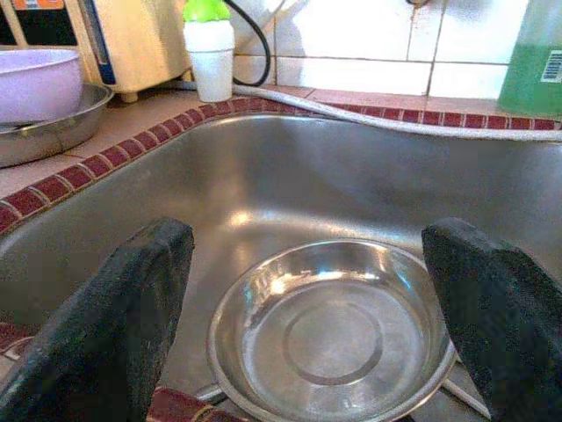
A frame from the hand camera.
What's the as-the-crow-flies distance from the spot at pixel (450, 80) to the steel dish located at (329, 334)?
0.321 meters
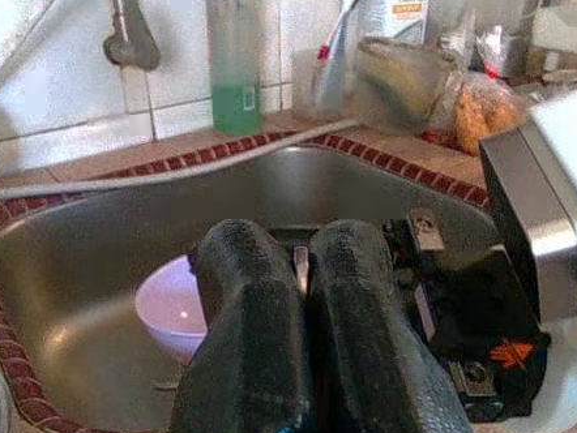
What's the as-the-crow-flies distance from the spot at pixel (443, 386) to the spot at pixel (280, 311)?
0.022 meters
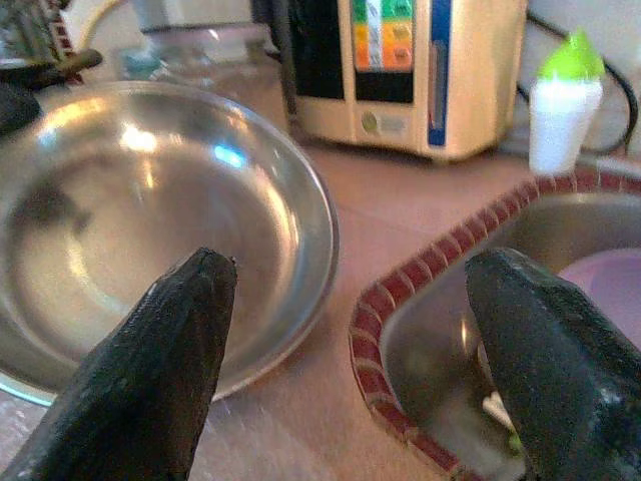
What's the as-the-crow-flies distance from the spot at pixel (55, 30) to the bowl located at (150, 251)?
0.504 meters
